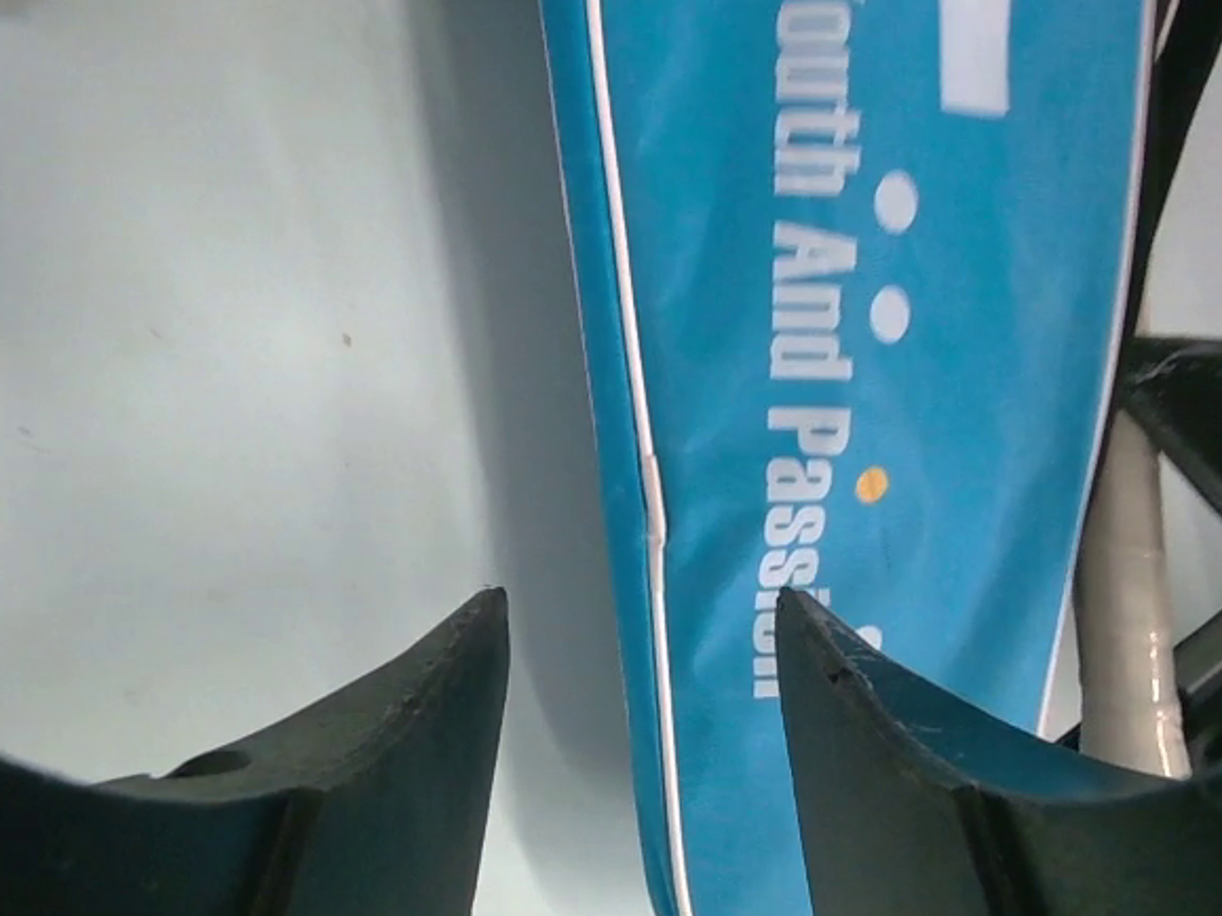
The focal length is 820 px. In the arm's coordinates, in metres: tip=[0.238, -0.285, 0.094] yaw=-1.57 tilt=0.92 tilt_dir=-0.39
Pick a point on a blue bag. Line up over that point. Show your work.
Blue bag: at (849, 212)
Spot straight below the gripper: (508, 553)
Offset right in the picture ≈ 0.057 m
Offset up in the picture ≈ 0.079 m
Picture right, in the arm's axes = (cos(yaw), sin(yaw)) = (cos(-1.57), sin(-1.57)) = (0.001, -1.000)
Picture up, in the arm's axes = (-sin(yaw), cos(yaw)) = (1.000, 0.001)
Move = offset right × picture right + offset up × picture up = 0.057 × (0.001, -1.000) + 0.079 × (1.000, 0.001) = (0.079, -0.057) m
Goal = tip + move = (0.238, -0.285) + (0.079, -0.057) = (0.317, -0.342) m
Distance to move = √(0.079² + (-0.057)²) = 0.097 m
Lined up to begin with (within 0.02 m)? 0.097 ≥ 0.02, so no
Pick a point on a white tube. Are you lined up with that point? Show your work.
White tube: at (1121, 600)
Spot straight below the gripper: (508, 553)
Offset right in the picture ≈ 0.149 m
Offset up in the picture ≈ -0.015 m
Picture right, in the arm's axes = (cos(yaw), sin(yaw)) = (cos(-1.57), sin(-1.57)) = (0.001, -1.000)
Picture up, in the arm's axes = (-sin(yaw), cos(yaw)) = (1.000, 0.001)
Move = offset right × picture right + offset up × picture up = 0.149 × (0.001, -1.000) + (-0.015) × (1.000, 0.001) = (-0.015, -0.149) m
Goal = tip + move = (0.238, -0.285) + (-0.015, -0.149) = (0.223, -0.434) m
Distance to move = √((-0.015)² + (-0.149)²) = 0.150 m
Lined up (within 0.02 m)? 0.150 ≥ 0.02, so no
